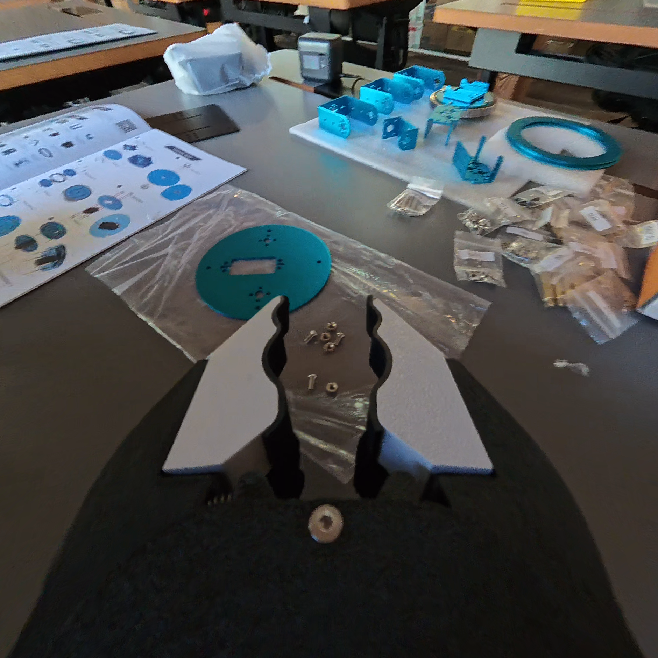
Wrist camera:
Q: Tell me the distance between the camera and point <596, 156>. Report lengths in m. Return JSON.
A: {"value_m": 0.303}
Q: Tell me the distance between the camera and point <373, 73>. Report lengths in m. Return JSON.
A: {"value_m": 0.565}
Q: Tell me the distance between the camera and point <648, 650>. Report lengths in m. Return JSON.
A: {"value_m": 0.113}
Q: Tell me the distance between the camera and point <280, 22>. Report lengths in m. Return JSON.
A: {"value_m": 1.424}
Q: Tell me the distance between the camera and point <113, 36>. Report lengths in m. Return JSON.
A: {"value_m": 0.839}
Q: Tell me the distance between the camera and point <457, 228>. Report lengths in m. Return JSON.
A: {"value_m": 0.276}
Q: How far does point <122, 231> lie from the point of view of this shot in m? Return JSON.
A: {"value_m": 0.294}
